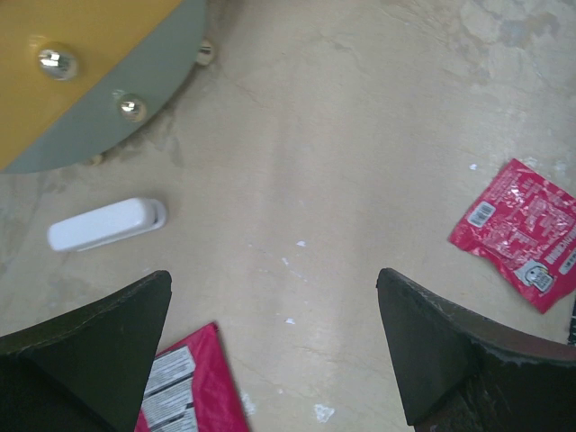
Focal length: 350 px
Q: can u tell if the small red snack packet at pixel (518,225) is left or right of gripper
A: Right
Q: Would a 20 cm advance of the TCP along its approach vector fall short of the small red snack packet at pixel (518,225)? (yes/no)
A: No
